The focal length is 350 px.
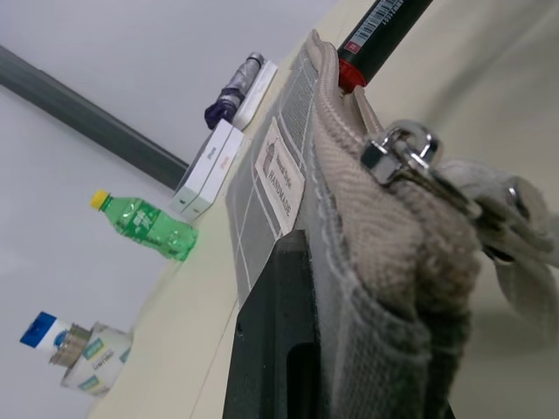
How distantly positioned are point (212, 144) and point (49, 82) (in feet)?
1.659

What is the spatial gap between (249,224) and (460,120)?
113mm

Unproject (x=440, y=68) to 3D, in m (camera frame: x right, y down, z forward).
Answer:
(0.097, -0.086, 0.206)

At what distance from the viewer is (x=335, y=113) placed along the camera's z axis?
0.265ft

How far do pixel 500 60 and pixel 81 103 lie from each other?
2.919 feet

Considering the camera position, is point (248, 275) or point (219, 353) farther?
point (219, 353)

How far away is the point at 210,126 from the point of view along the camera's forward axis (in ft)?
2.102

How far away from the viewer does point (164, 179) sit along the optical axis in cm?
89.7

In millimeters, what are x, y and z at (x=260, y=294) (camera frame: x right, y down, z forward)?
(-4, 17, 70)

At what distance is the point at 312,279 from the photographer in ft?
0.221

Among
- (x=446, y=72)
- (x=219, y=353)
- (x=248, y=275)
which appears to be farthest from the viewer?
(x=219, y=353)

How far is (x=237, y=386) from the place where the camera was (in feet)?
0.200

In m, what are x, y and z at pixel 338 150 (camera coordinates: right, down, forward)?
(0.012, -0.013, 0.071)

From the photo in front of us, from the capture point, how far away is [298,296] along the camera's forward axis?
0.064 m

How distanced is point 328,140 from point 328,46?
3.29 inches

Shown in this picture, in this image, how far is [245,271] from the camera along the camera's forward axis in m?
0.151

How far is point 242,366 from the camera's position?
6.3cm

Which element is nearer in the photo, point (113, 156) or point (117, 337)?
point (117, 337)

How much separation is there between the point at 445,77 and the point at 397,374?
192 millimetres

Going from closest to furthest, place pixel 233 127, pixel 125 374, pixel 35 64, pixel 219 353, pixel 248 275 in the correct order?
1. pixel 248 275
2. pixel 219 353
3. pixel 125 374
4. pixel 233 127
5. pixel 35 64

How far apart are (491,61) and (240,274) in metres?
0.161

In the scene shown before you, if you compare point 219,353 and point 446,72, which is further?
point 219,353

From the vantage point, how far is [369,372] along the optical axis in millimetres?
54
